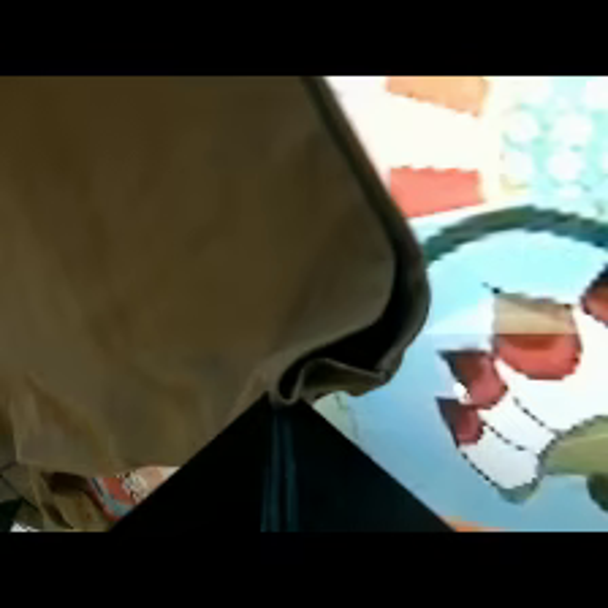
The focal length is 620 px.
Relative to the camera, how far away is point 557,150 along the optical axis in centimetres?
17.7

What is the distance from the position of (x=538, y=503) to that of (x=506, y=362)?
60 mm

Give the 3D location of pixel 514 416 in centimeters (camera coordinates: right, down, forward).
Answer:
(9.1, 2.9, 22.6)

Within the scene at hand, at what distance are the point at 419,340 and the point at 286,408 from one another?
0.102 metres

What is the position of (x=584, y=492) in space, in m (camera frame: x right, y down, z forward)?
(0.113, 0.055, 0.220)

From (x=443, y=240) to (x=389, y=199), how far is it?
24mm

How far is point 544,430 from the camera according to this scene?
0.220 metres

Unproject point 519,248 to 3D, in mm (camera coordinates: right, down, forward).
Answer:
(81, -28, 197)

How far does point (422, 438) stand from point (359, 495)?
0.534 ft

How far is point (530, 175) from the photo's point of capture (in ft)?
0.607

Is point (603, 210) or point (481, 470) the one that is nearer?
point (603, 210)

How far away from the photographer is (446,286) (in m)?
0.220

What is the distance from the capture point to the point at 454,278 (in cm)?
21.7

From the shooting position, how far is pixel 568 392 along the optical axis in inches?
8.17

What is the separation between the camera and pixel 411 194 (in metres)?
0.213

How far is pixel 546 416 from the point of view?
21.7cm

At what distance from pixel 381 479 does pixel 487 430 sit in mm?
140

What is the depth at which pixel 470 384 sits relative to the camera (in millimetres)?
233

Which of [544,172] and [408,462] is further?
[408,462]

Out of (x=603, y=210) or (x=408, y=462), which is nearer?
(x=603, y=210)

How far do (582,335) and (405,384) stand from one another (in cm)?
7.4
